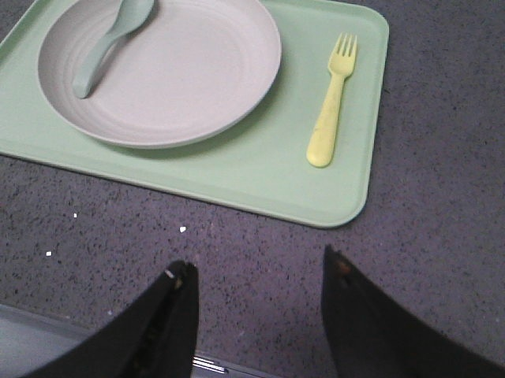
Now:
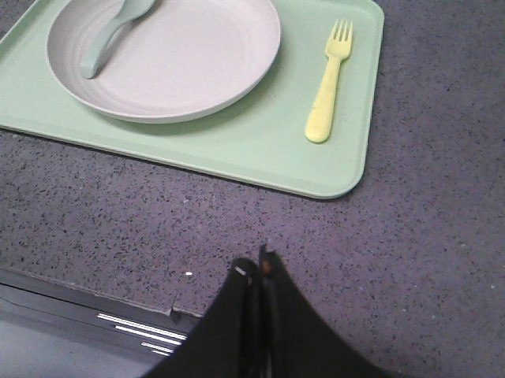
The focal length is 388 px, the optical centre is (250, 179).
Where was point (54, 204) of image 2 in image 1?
[48, 233]
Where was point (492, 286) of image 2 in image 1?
[497, 319]
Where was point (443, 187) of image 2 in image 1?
[448, 214]
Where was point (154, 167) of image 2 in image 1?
[150, 193]
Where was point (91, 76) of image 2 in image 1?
[85, 96]
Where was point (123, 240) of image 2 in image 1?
[119, 271]
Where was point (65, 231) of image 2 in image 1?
[59, 261]
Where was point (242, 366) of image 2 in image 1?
on the gripper
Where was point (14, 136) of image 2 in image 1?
[6, 160]
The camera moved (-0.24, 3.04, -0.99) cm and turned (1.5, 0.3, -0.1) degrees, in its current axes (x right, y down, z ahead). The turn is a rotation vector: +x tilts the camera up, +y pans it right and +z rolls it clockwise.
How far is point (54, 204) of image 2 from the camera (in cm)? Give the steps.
Match in image 1: (48, 233)
Lens distortion: small
Corrected for the turn = (48, 233) rotated by (-1.5, -0.3, 0.1) degrees = (44, 243)
Parallax in y = 243 - 204 = 39 px
Pixels from centre = 243 - 179 = 64 px
Depth = (focal length × move down - pixels from centre × move ahead) / parallax = (388 × 3.04 - 64 × (-0.99)) / 39 = (1179.52 - (-63.36)) / 39 = 1242.88 / 39 = 31.9 cm
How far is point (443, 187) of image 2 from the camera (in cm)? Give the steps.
Match in image 1: (448, 214)
Lens distortion: small
Corrected for the turn = (448, 214) rotated by (-1.5, -0.3, 0.1) degrees = (446, 225)
Parallax in y = 225 - 187 = 38 px
Pixels from centre = 225 - 179 = 46 px
Depth = (focal length × move down - pixels from centre × move ahead) / parallax = (388 × 3.04 - 46 × (-0.99)) / 38 = (1179.52 - (-45.54)) / 38 = 1225.06 / 38 = 32.2 cm
